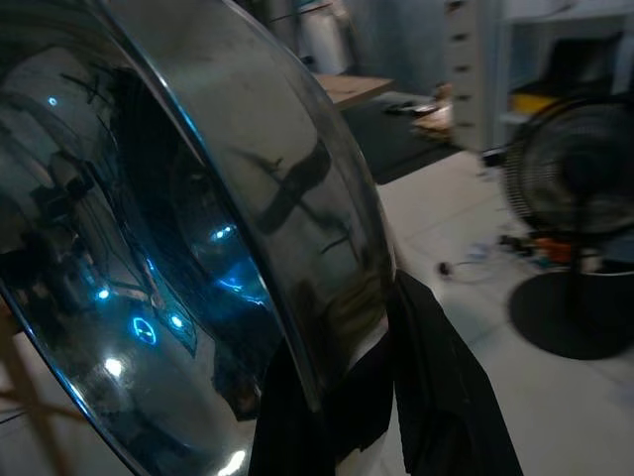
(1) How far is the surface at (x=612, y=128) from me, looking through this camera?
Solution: Seen from the camera, the surface at (x=612, y=128) lies at a depth of 31.7 inches.
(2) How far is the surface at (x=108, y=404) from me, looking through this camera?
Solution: Seen from the camera, the surface at (x=108, y=404) lies at a depth of 6.9 inches.
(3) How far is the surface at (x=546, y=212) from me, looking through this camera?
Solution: Seen from the camera, the surface at (x=546, y=212) lies at a depth of 35.9 inches.
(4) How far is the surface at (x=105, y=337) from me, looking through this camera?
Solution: Seen from the camera, the surface at (x=105, y=337) lies at a depth of 7.3 inches.
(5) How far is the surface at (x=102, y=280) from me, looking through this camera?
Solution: Seen from the camera, the surface at (x=102, y=280) lies at a depth of 7.2 inches.
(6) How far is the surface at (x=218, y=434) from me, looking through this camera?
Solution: Seen from the camera, the surface at (x=218, y=434) lies at a depth of 6.5 inches.
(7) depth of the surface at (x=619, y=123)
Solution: The picture puts the surface at (x=619, y=123) at a depth of 31.4 inches.
